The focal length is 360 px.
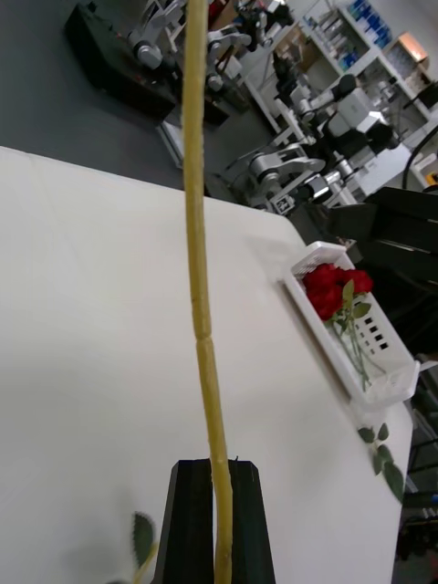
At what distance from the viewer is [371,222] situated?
0.983ft

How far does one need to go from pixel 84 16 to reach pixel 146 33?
15.84 inches

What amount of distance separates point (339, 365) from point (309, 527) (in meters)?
0.361

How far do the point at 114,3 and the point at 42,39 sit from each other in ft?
5.329

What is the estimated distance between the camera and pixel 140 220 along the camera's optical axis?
0.542m

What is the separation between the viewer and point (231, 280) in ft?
2.143

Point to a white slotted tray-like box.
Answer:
(366, 351)

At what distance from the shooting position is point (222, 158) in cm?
350.7

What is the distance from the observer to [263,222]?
0.976 m

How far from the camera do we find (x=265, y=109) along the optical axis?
19.248 feet

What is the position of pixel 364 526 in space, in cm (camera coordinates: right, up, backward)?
(22.7, -36.3, -54.6)

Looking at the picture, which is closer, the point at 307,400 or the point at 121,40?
the point at 307,400

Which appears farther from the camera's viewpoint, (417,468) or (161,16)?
(417,468)

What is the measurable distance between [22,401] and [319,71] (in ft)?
21.213

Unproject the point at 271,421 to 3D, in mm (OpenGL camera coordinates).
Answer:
(78, -185, -512)

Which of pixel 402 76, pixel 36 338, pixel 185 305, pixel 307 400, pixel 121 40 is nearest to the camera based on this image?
pixel 36 338

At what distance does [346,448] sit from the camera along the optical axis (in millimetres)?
637

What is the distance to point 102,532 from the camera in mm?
272
